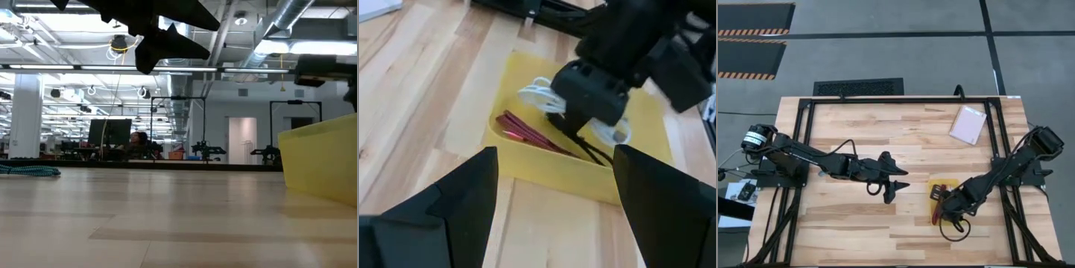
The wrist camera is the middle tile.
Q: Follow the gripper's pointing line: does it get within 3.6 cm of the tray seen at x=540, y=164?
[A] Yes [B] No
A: B
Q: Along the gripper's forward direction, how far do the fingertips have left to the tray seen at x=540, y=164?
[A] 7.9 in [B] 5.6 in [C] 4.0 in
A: B
